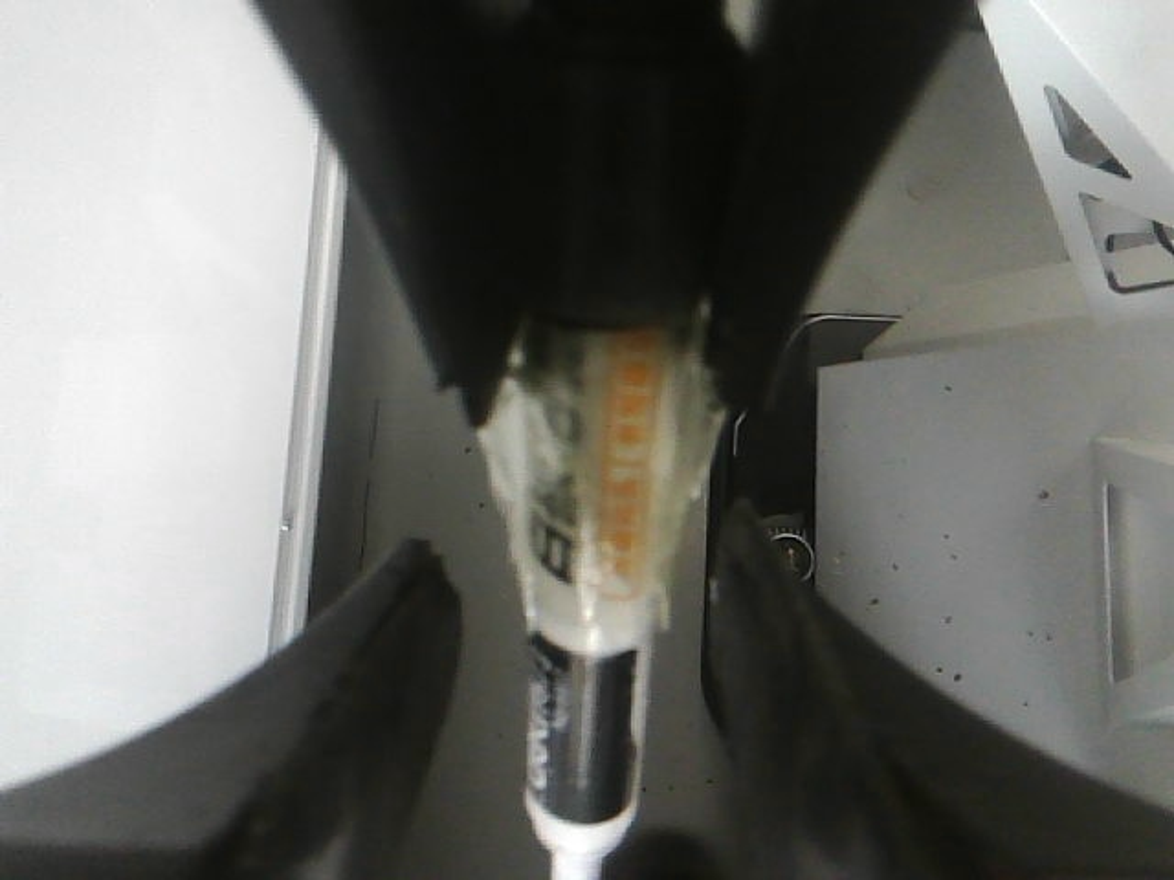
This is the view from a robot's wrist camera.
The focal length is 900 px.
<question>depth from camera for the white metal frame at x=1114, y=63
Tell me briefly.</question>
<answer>In this image, the depth of the white metal frame at x=1114, y=63 is roughly 0.369 m.</answer>
